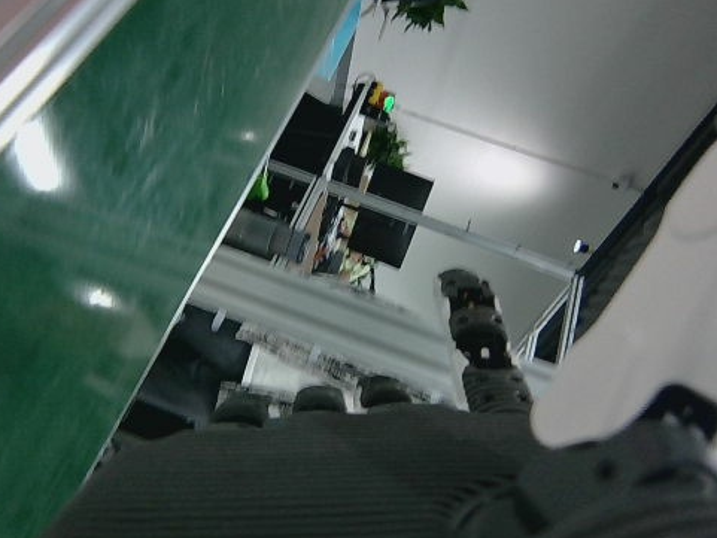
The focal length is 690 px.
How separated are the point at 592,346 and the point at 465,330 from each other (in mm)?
161

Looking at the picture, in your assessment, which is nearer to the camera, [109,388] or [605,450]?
[605,450]

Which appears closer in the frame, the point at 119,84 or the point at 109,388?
the point at 119,84

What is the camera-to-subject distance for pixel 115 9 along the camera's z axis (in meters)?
0.240

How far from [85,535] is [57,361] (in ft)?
0.679

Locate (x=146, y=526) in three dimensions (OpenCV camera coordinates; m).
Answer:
(-0.028, 0.034, 0.091)

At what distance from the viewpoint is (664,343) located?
0.096 m

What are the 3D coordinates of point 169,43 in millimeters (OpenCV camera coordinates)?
(-81, -96, 289)

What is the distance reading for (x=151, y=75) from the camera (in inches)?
11.14

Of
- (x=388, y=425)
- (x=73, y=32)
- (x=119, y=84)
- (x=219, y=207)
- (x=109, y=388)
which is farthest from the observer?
(x=219, y=207)

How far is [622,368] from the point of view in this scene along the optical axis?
0.099 m

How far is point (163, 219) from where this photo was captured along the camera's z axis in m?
0.341

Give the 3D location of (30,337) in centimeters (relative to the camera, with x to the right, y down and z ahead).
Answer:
(-12.2, 2.6, 25.5)

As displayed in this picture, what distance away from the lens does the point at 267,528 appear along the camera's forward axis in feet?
0.299

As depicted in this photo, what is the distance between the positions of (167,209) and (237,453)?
0.847 ft

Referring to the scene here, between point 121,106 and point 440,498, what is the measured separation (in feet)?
0.730

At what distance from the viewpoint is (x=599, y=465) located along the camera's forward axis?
0.092 metres

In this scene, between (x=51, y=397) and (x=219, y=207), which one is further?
(x=219, y=207)

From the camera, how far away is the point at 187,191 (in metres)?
0.361

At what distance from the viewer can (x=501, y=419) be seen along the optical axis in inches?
4.74

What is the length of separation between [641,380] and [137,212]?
260 millimetres

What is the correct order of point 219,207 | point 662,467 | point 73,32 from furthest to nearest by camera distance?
point 219,207
point 73,32
point 662,467
